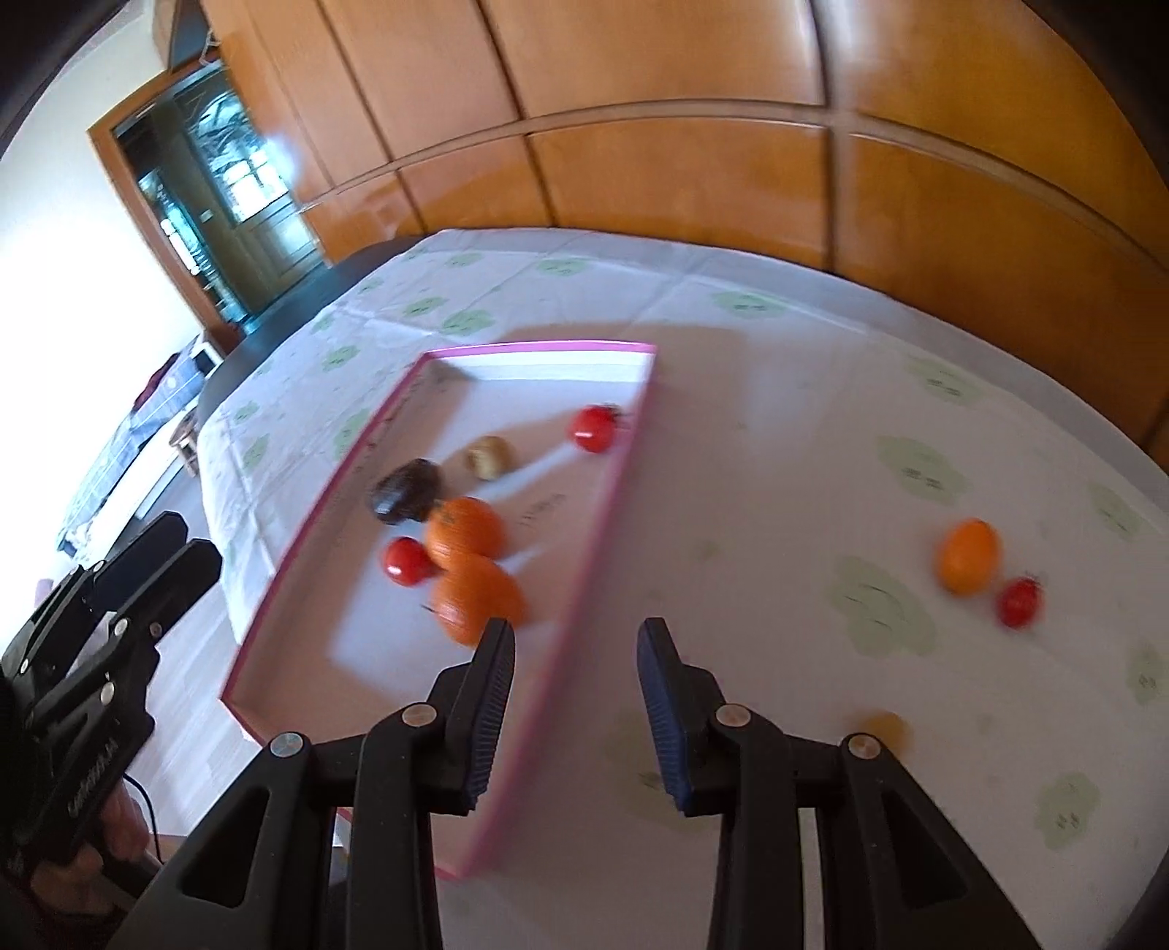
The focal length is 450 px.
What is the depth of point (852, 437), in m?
0.23
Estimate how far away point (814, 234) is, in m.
0.32
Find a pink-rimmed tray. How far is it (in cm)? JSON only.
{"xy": [615, 465], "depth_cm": 21.6}
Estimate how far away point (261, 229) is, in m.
2.74
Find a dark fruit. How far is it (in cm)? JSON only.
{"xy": [406, 490], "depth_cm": 24.1}
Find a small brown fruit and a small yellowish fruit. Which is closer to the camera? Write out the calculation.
Small brown fruit: at (490, 457), depth ≈ 25.1 cm
Small yellowish fruit: at (885, 728), depth ≈ 13.2 cm
Depths: 13.2 < 25.1
Closer: small yellowish fruit
